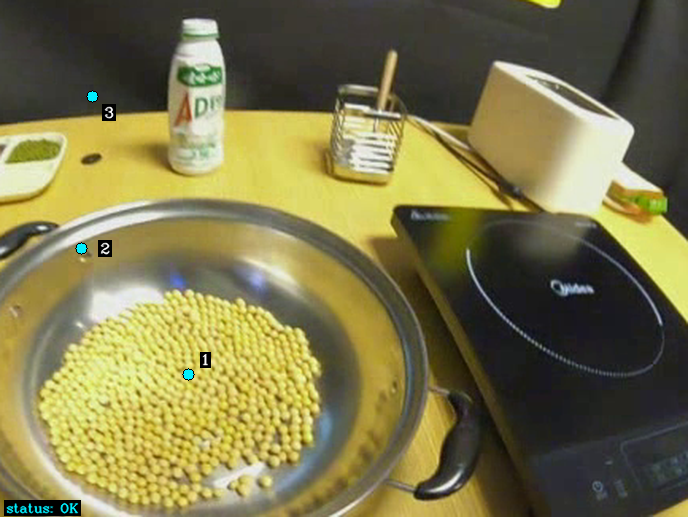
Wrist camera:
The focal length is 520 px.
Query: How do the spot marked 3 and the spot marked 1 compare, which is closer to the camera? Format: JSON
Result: {"estimate": "spot marked 1"}
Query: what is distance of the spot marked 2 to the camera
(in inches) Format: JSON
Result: {"estimate_in": 12.5}
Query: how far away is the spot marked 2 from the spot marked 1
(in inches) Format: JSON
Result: {"estimate_in": 4.9}
